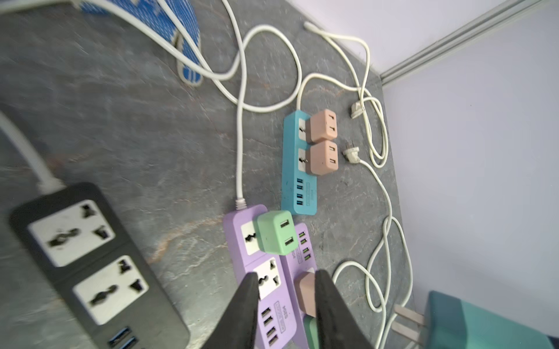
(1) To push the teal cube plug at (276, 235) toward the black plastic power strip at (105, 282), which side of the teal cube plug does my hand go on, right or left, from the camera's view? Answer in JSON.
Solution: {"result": "right"}
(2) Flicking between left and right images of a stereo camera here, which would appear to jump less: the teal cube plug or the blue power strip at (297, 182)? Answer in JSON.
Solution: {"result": "the blue power strip"}
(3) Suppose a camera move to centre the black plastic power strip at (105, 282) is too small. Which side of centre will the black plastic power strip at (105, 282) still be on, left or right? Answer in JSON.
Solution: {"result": "left"}
